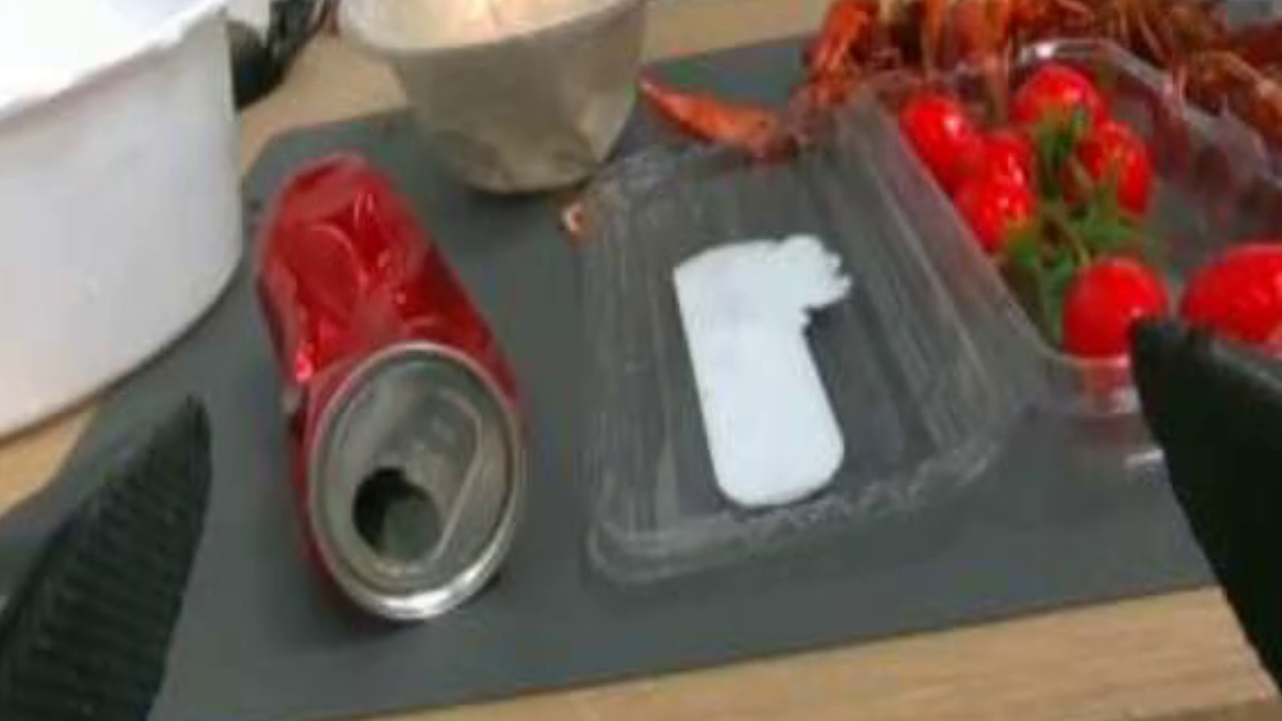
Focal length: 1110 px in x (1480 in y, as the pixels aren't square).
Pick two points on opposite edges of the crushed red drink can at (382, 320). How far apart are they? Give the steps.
Actual size ≈ 12.9 cm
Edge pixels: (351, 157), (440, 614)
Size in pixels = sqrt((440 - 351)^2 + (614 - 157)^2) = 466 px
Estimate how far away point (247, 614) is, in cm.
29.3
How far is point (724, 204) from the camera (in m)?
0.426
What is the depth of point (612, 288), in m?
0.380
